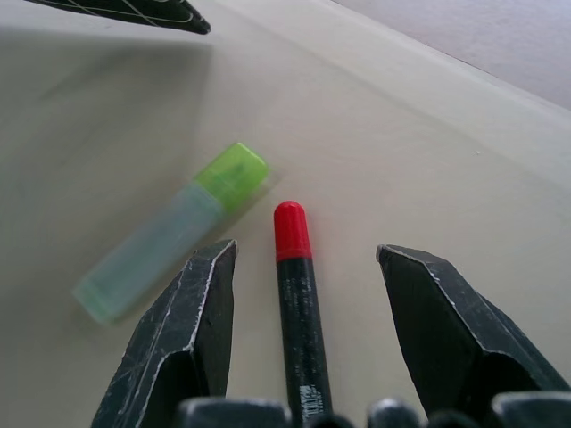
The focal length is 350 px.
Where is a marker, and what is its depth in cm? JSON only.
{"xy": [299, 295], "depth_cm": 14.9}
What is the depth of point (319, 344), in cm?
14.2
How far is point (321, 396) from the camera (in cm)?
13.4
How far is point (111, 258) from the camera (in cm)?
16.2
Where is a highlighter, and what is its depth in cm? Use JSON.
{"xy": [170, 235], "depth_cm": 16.5}
